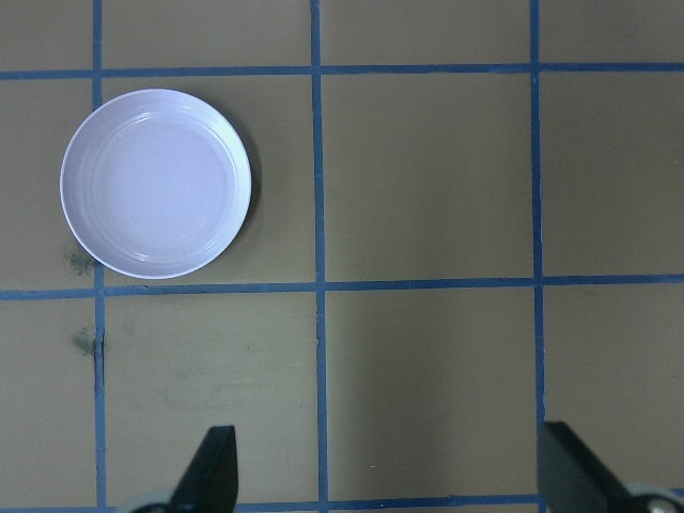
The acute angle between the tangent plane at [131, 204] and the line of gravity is 88°.
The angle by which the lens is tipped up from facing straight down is 1°.
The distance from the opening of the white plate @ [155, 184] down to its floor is 2 centimetres.
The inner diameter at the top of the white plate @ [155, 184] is 19 centimetres.
